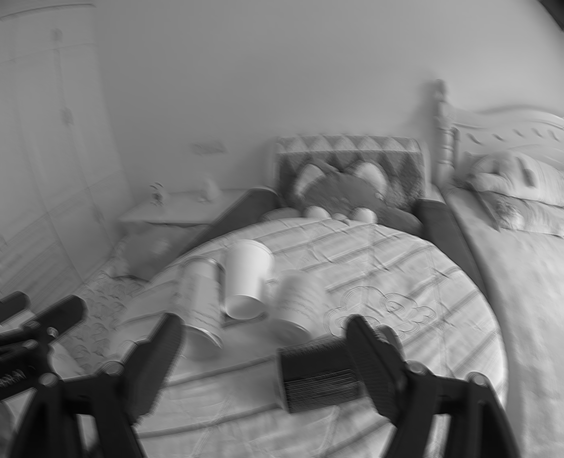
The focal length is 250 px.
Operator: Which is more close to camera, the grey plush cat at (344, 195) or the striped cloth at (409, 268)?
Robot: the striped cloth
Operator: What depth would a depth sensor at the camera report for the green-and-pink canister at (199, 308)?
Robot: about 9.9 inches
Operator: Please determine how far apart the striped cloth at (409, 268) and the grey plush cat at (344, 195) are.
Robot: about 23.8 inches
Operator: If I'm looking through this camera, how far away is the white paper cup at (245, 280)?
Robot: about 11.8 inches
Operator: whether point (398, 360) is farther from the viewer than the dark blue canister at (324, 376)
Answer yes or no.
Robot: no
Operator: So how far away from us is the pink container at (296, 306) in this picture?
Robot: about 9.9 inches
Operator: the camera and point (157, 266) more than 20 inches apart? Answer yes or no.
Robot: yes
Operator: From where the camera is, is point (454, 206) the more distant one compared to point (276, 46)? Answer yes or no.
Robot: no
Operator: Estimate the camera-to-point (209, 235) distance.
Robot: about 32.7 inches
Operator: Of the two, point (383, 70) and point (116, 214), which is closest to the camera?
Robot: point (383, 70)
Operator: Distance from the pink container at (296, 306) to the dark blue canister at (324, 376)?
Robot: about 3.6 inches
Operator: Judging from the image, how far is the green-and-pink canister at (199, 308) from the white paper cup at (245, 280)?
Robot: about 2.7 inches
